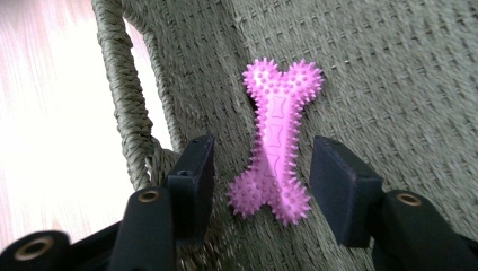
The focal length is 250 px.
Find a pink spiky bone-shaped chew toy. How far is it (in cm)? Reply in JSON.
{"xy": [281, 92], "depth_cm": 17.5}
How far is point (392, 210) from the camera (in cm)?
6.2
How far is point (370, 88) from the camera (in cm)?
19.0
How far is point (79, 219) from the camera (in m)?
0.230
